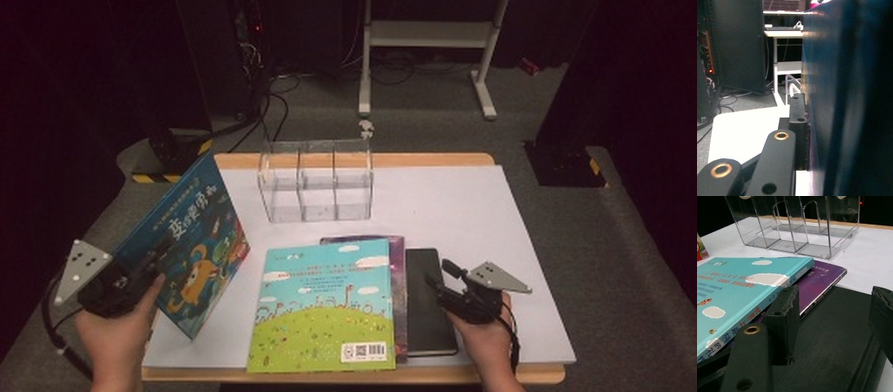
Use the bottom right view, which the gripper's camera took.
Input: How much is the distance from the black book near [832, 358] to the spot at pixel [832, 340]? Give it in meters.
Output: 0.017 metres
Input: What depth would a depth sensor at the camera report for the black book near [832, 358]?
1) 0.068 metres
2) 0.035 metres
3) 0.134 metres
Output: 3
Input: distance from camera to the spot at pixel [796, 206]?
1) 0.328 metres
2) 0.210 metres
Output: 1
